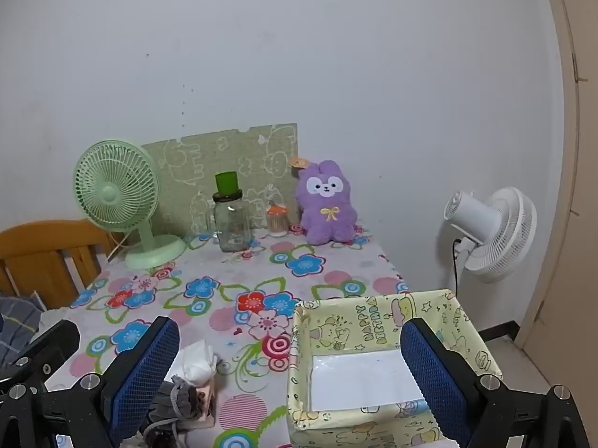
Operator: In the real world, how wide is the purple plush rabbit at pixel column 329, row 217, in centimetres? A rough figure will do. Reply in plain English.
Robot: The physical width of the purple plush rabbit at pixel column 329, row 217 comes out to 12 cm.
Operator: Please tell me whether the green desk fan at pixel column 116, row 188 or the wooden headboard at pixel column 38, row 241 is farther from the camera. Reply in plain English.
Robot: Comparing how far the green desk fan at pixel column 116, row 188 and the wooden headboard at pixel column 38, row 241 are from the camera, the farther is the wooden headboard.
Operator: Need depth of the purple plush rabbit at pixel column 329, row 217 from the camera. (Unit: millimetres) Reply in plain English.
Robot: The purple plush rabbit at pixel column 329, row 217 is at a depth of 676 mm.
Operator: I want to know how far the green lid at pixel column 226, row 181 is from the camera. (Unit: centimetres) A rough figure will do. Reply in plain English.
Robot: The green lid at pixel column 226, row 181 has a depth from the camera of 64 cm.
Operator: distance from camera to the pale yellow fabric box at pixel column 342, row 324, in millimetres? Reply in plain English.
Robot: The pale yellow fabric box at pixel column 342, row 324 has a depth from the camera of 335 mm.
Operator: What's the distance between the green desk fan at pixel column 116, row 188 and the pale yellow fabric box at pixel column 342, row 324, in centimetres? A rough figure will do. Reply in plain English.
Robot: The distance separating the green desk fan at pixel column 116, row 188 and the pale yellow fabric box at pixel column 342, row 324 is roughly 51 cm.
